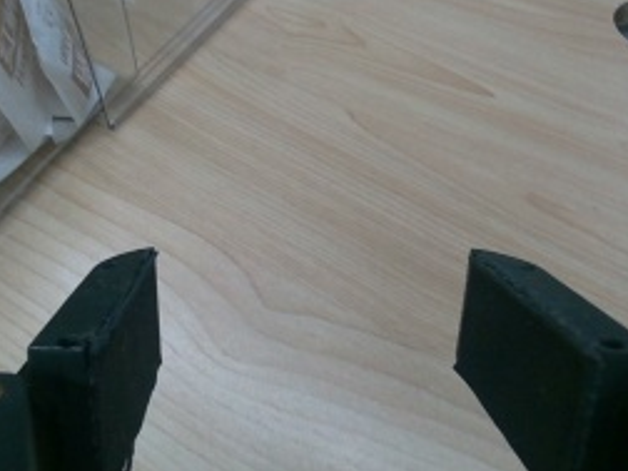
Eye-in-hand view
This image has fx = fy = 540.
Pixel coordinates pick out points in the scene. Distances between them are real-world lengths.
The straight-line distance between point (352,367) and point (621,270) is 4.8 inches.
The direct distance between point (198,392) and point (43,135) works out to 5.0 inches.
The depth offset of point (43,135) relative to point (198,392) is 1.2 inches.
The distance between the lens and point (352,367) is 7.9 inches.
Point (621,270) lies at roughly 9.3 inches from the camera.
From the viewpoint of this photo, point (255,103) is 10.5 inches away.
